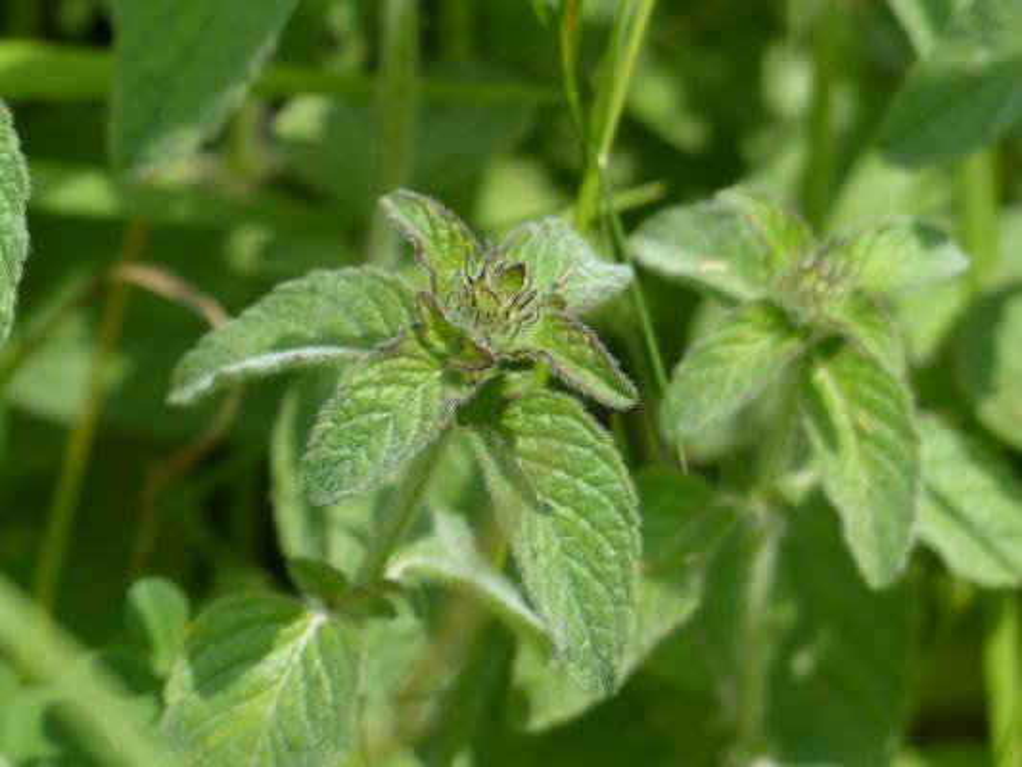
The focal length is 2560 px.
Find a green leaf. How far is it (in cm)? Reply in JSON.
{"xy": [566, 530], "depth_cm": 29.0}
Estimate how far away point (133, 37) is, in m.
0.37
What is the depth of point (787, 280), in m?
0.33
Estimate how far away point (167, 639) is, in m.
0.33
